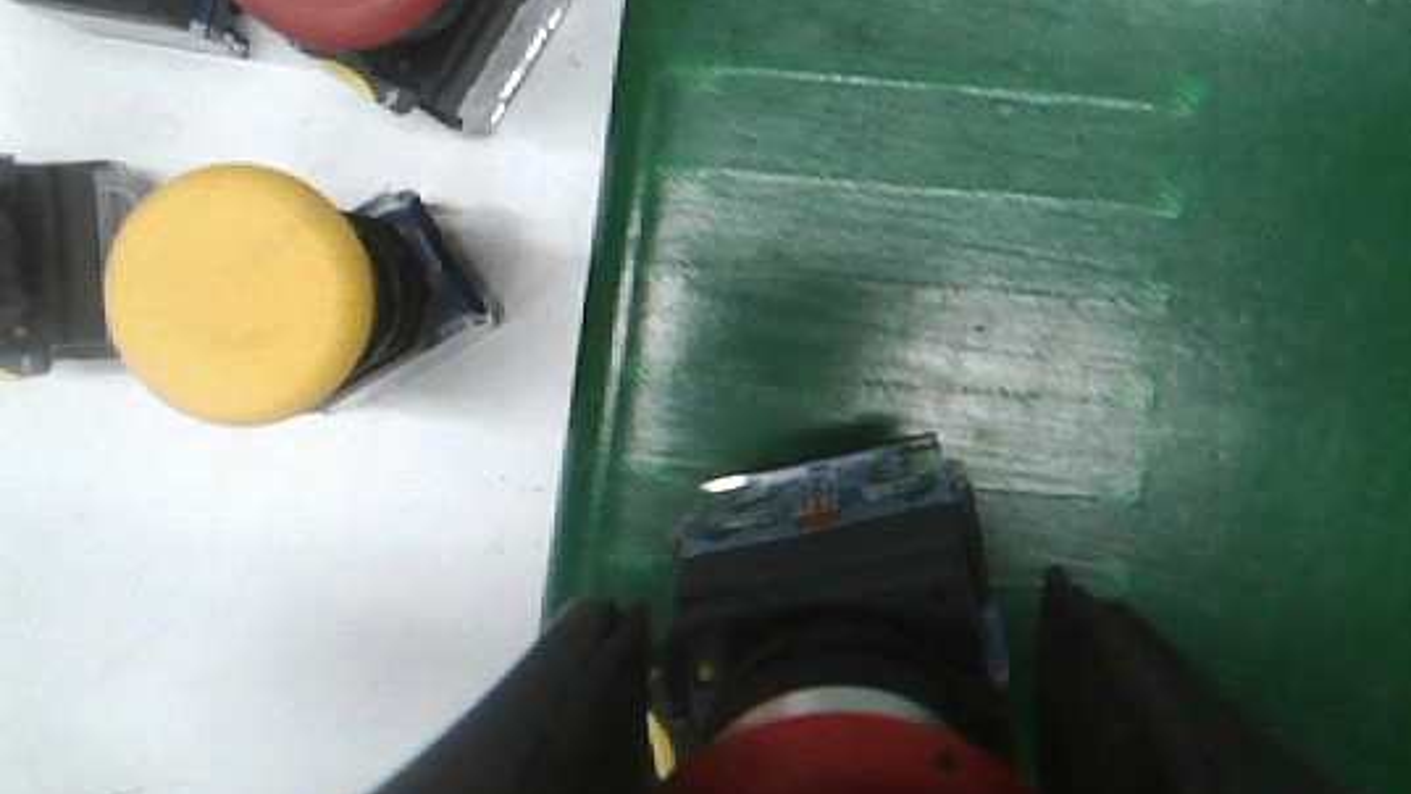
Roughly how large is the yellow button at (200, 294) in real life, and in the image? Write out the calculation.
True span ≈ 3.8 cm
Edge pixels: (106, 294), (374, 294)
Span in pixels = 374 - 106 = 268 px
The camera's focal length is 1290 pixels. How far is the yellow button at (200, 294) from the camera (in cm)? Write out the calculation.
Depth = focal length · true span / span in pixels = 1290 · 3.8 / 268 = 18.3 cm
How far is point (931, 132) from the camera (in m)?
0.19
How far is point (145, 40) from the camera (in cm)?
25.6
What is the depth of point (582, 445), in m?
0.20
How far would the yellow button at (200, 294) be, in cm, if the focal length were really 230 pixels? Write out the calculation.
Depth = focal length · true span / span in pixels = 230 · 3.8 / 268 = 3.3 cm
